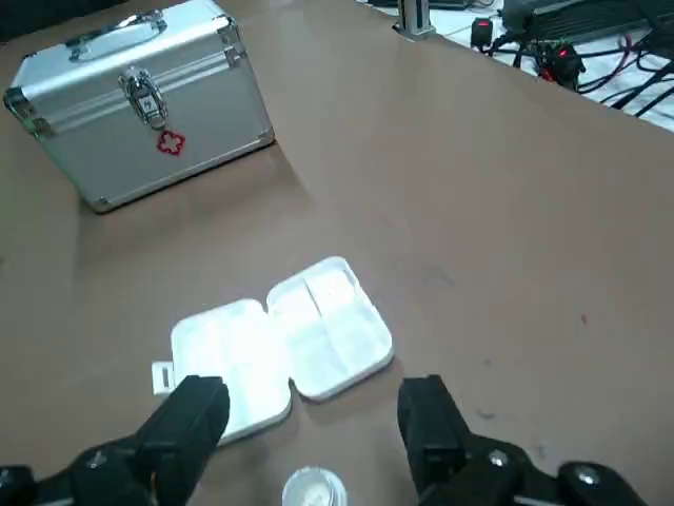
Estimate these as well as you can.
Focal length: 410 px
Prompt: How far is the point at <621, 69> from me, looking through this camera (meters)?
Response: about 0.51 meters

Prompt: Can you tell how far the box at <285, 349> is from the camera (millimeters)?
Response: about 304 millimeters

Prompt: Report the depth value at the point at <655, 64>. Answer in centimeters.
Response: about 50 centimeters

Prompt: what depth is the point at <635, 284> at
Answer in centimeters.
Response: about 30 centimeters

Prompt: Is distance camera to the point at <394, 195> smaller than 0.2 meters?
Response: no

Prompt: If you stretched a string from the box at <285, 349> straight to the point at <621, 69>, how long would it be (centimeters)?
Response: about 54 centimeters

